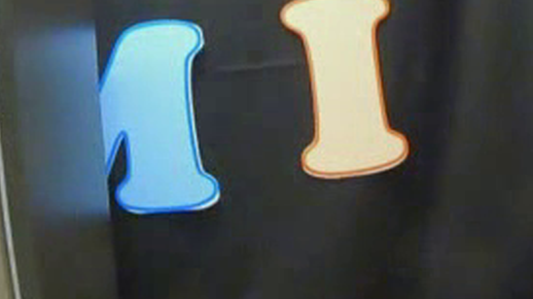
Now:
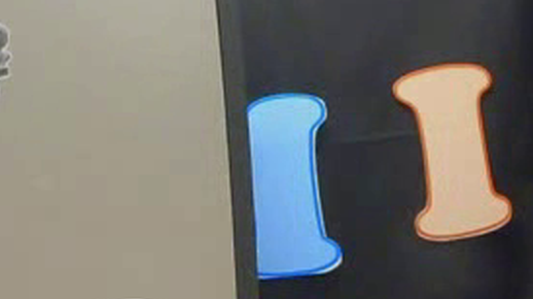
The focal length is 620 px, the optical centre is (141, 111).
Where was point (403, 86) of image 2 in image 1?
[291, 12]
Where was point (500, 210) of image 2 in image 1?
[396, 148]
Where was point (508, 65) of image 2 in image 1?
out of view
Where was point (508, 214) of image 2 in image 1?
[404, 152]
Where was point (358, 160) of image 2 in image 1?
[239, 89]
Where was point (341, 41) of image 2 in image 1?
out of view
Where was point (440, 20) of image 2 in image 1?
out of view
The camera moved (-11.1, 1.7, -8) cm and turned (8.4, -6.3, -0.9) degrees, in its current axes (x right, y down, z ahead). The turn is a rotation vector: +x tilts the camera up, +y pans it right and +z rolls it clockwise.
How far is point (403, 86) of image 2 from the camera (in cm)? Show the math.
Match in image 1: (291, 12)
Lens distortion: too large to triangulate
Estimated depth ≈ 92.3 cm
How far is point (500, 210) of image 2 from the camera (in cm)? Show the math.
Match in image 1: (396, 148)
Lens distortion: too large to triangulate
Estimated depth ≈ 86.1 cm
